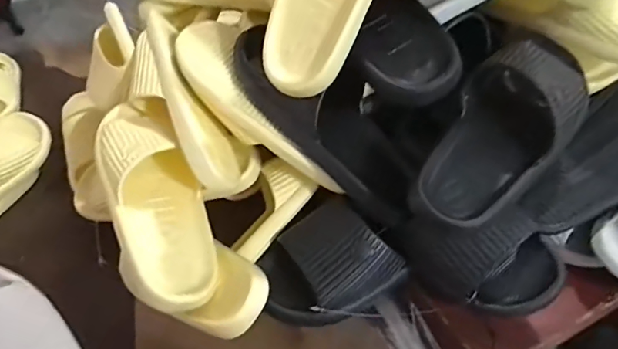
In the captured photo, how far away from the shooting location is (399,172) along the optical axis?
49.1cm

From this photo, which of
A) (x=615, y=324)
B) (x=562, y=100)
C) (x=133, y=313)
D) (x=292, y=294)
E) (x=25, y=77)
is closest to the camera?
(x=562, y=100)

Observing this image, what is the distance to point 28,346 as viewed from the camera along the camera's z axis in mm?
357

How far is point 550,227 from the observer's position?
470 mm

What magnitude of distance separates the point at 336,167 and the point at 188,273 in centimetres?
18.6

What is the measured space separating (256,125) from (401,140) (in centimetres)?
16.1

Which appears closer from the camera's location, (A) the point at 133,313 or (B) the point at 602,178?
(B) the point at 602,178

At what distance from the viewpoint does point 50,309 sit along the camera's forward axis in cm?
37.4

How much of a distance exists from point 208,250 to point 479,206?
27.9 centimetres

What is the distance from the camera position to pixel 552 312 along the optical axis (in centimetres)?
47.6

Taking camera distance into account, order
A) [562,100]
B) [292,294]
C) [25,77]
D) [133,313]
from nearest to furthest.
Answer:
[562,100] < [292,294] < [133,313] < [25,77]

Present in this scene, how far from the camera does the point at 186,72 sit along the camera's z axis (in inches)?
19.34

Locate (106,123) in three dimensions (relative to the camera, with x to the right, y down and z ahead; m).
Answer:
(-0.237, -0.060, 0.522)

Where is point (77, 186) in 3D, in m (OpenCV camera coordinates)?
(-0.311, 0.016, 0.599)

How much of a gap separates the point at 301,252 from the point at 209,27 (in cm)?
28.2

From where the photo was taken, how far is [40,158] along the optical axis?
682 mm

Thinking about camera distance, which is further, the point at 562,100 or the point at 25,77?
the point at 25,77

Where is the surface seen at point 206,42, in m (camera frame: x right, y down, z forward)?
(-0.118, -0.152, 0.514)

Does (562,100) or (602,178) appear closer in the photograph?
(562,100)

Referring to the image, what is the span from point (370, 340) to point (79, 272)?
37.2 cm

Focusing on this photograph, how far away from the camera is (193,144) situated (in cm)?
45.3

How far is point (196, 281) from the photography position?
45.3 centimetres

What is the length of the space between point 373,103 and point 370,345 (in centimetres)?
28.7
